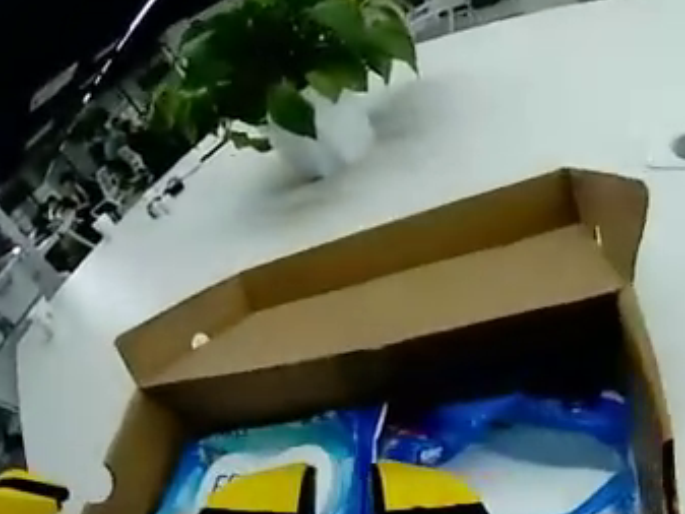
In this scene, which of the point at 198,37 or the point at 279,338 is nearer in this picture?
the point at 279,338

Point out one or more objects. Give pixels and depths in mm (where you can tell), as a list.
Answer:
- potted green plant [297,61]: 464 mm
- open cardboard shoe box [399,301]

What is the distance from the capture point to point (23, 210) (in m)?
4.679

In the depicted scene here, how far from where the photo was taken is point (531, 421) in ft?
0.470

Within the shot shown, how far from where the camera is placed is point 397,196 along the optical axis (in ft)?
1.494

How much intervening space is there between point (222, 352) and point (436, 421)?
159 mm

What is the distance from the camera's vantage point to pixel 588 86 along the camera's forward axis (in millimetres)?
413

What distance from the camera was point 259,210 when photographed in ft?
2.135

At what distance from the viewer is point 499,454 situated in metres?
0.144

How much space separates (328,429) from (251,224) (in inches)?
18.01

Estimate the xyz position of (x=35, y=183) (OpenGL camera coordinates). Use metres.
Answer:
(-4.309, 1.087, -4.860)

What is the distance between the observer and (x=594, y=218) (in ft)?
0.679

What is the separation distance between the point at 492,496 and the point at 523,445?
2.3cm

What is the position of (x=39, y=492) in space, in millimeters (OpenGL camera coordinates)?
(-163, -124, -161)

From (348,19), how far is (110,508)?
0.509m

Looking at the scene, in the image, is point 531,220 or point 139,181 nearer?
point 531,220

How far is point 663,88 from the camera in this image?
0.334 metres

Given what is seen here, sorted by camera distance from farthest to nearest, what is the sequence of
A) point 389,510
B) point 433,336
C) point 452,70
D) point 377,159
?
1. point 452,70
2. point 377,159
3. point 433,336
4. point 389,510
